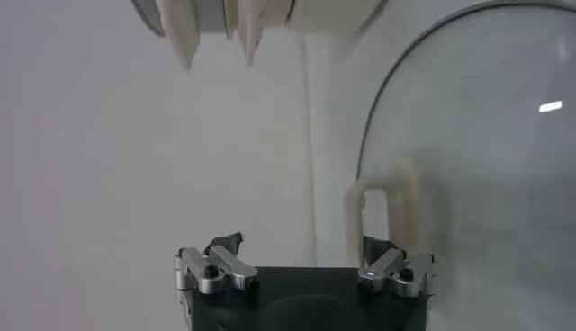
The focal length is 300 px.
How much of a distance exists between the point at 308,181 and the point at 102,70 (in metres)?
0.424

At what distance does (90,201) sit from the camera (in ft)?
1.689

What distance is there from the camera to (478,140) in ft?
0.622

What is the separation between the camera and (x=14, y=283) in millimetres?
492

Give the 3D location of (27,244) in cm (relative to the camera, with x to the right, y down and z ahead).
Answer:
(-44.5, 13.1, 49.8)

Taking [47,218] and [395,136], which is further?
[47,218]

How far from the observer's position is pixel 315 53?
20.03 inches

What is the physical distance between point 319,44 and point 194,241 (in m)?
0.407

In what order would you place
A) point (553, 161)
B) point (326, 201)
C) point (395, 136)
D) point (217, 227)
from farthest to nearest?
point (217, 227), point (326, 201), point (395, 136), point (553, 161)

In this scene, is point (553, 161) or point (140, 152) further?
point (140, 152)

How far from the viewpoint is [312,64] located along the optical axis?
53.1 cm

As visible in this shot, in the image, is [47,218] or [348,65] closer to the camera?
[348,65]

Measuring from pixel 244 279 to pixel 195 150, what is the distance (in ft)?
1.419

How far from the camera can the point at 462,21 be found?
7.75 inches

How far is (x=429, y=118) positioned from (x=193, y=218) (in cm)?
43.9

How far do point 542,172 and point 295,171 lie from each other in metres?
0.433

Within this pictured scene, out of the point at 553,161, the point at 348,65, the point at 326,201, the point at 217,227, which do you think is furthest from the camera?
the point at 217,227

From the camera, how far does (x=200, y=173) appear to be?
545 millimetres

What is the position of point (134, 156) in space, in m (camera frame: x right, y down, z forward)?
(-0.278, -0.019, 0.529)

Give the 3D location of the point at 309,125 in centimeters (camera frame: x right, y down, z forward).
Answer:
(3.8, -8.0, 57.3)

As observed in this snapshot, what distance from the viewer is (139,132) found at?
53.2 centimetres

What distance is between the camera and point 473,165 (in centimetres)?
19.4

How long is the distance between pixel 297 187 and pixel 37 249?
461mm
